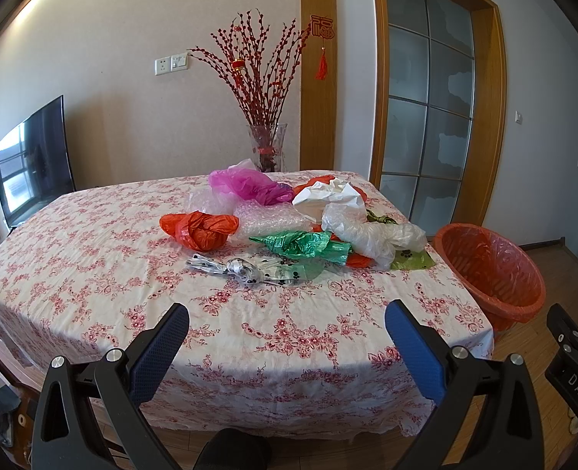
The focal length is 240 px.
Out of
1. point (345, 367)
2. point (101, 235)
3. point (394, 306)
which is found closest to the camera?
point (394, 306)

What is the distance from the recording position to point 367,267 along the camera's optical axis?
0.309 meters

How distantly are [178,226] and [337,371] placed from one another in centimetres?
28.2

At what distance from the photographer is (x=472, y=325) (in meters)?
0.205

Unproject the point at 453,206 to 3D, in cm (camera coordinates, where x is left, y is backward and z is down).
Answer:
(-136.6, -161.5, -23.6)

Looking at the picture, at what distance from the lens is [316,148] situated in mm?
1045

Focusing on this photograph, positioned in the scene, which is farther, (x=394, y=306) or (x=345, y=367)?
(x=345, y=367)

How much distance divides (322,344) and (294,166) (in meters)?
0.988

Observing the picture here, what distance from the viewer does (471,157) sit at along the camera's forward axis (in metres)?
1.319

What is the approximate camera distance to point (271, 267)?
29.2cm

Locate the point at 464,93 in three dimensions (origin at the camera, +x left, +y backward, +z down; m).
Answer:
(-1.286, -1.132, -1.032)

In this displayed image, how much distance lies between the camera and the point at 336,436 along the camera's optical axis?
14.08 inches

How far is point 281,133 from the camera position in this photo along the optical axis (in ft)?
2.421

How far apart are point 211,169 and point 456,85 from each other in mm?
1729

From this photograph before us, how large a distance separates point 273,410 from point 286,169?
3.330ft

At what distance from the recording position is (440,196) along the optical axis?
1.557m

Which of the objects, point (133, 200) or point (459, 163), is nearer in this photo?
point (133, 200)

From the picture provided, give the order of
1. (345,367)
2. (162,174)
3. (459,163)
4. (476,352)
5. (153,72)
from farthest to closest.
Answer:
(459,163)
(162,174)
(153,72)
(476,352)
(345,367)

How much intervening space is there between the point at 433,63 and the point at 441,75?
0.101 m

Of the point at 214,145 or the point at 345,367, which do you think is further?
the point at 214,145

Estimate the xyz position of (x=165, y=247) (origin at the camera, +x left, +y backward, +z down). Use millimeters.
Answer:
(196, -338, 19)

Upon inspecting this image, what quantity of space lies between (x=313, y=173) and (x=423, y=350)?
2.110 feet

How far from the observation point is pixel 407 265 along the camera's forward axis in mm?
305
